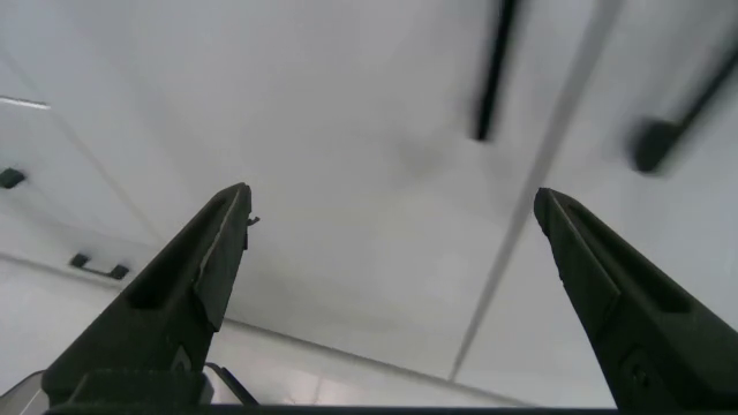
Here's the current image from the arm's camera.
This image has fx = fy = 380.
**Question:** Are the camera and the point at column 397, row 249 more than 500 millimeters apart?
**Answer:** no

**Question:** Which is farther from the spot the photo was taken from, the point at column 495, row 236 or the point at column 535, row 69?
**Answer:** point at column 495, row 236

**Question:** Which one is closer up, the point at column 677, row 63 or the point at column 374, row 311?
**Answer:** point at column 677, row 63

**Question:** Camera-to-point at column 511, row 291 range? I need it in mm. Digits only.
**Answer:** 381

